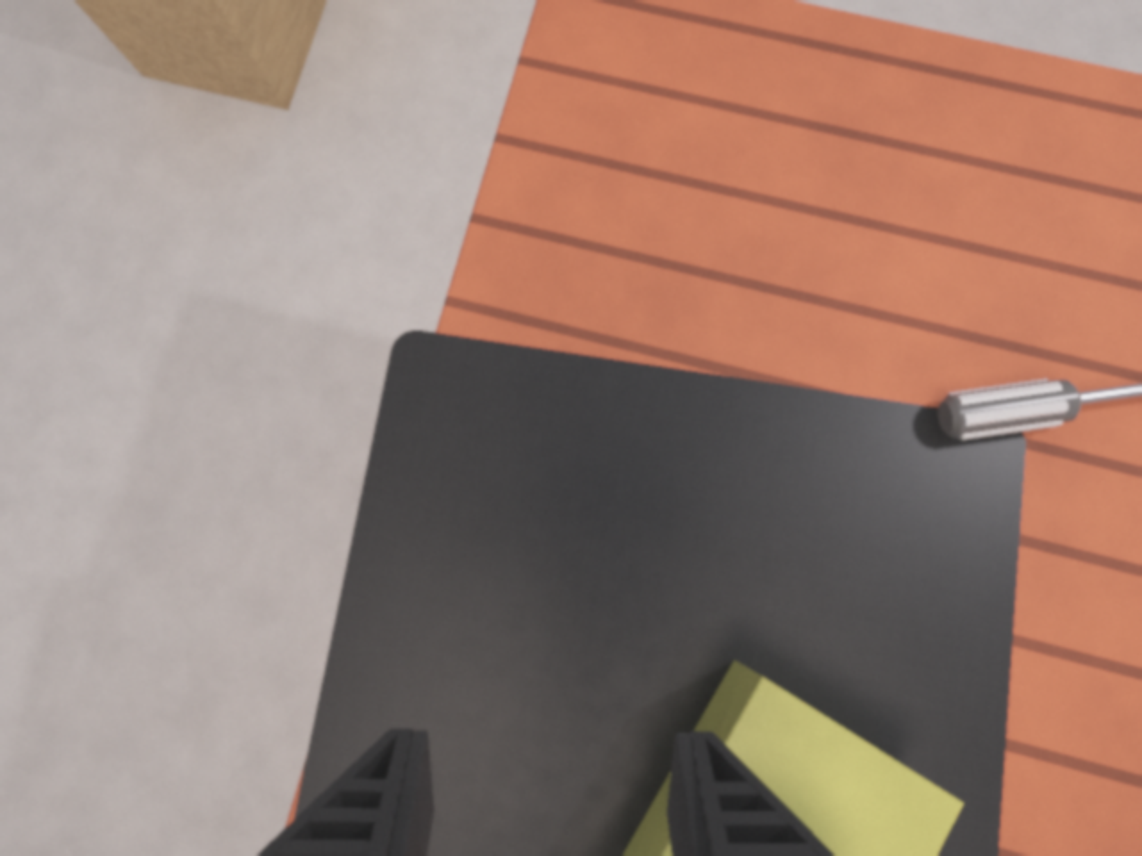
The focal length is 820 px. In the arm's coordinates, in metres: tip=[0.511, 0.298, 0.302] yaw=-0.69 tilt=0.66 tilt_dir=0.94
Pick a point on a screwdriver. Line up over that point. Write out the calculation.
Screwdriver: pixel (1021, 407)
Spot straight below the gripper: (583, 629)
Error right in the image ≈ 0.224 m
Error up in the image ≈ 0.116 m
Image right, in the arm's axes = (cos(yaw), sin(yaw)) = (cos(-0.69), sin(-0.69)) = (0.771, -0.637)
Image up, in the arm's axes = (-sin(yaw), cos(yaw)) = (0.637, 0.771)
Move = error right · image right + error up · image up = 0.224 · (0.771, -0.637) + 0.116 · (0.637, 0.771) = (0.247, -0.053) m
Target = tip + move = (0.511, 0.298) + (0.247, -0.053) = (0.758, 0.245) m
Length of the move = √(0.247² + (-0.053)²) = 0.253 m
Lined up before the move (within 0.02 m)? 0.253 ≥ 0.02, so no
